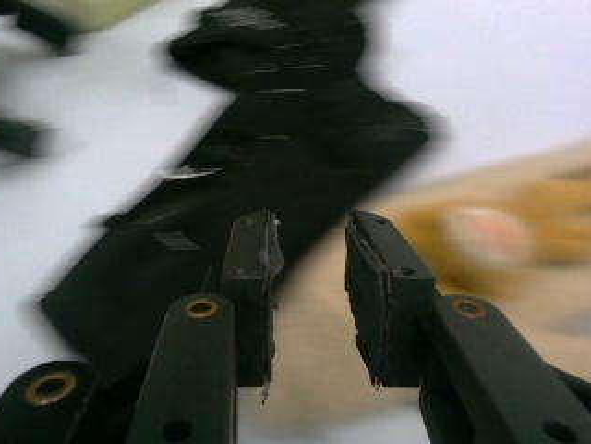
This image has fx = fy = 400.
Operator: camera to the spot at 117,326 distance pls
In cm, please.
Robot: 15.8
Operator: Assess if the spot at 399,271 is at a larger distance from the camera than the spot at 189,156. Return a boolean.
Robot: false
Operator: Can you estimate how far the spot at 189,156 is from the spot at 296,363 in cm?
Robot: 11.8
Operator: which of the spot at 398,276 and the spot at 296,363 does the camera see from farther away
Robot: spot at 296,363
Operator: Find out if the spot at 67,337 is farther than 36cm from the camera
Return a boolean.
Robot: false
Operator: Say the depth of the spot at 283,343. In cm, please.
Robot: 15.3
